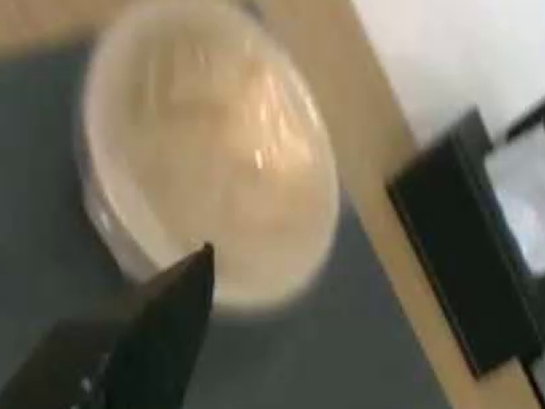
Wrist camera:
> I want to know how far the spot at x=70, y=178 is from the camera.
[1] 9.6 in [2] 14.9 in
2
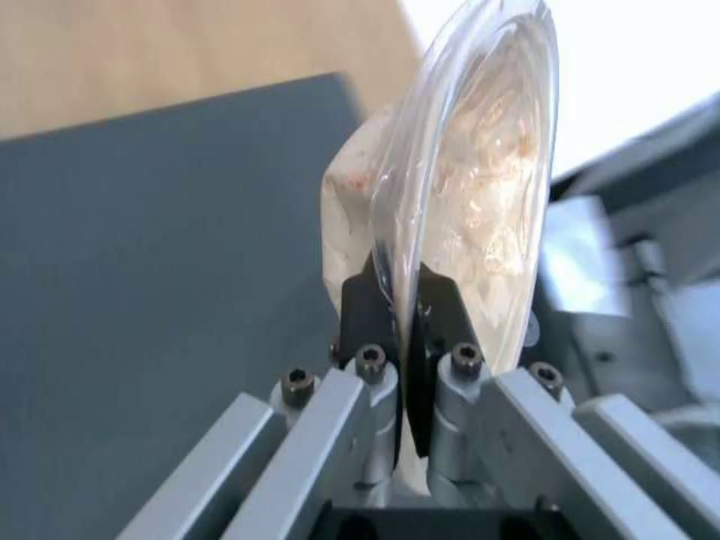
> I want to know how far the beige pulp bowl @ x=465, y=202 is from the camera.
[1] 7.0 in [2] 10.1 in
1
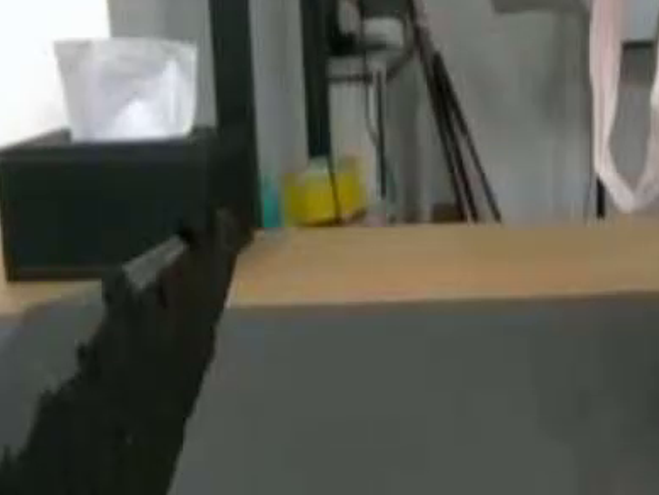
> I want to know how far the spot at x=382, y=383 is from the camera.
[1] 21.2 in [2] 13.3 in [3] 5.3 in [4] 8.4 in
1
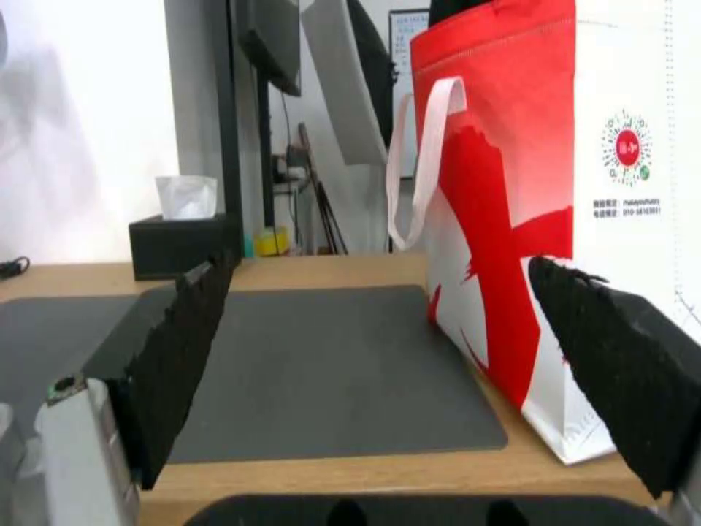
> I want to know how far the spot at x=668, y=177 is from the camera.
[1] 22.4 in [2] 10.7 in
2
